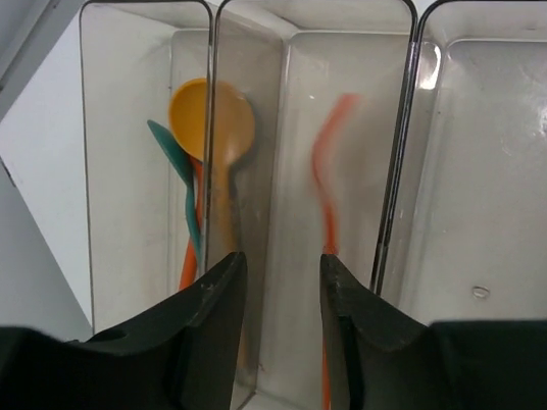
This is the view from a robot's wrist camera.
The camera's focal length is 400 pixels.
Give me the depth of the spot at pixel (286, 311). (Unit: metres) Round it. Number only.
0.24
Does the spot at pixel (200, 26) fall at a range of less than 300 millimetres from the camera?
Yes
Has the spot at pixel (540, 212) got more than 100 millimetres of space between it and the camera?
Yes
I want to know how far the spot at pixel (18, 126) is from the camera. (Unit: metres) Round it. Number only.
0.33
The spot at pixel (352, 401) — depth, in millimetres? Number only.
69
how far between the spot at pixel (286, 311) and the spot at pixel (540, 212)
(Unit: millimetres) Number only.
143
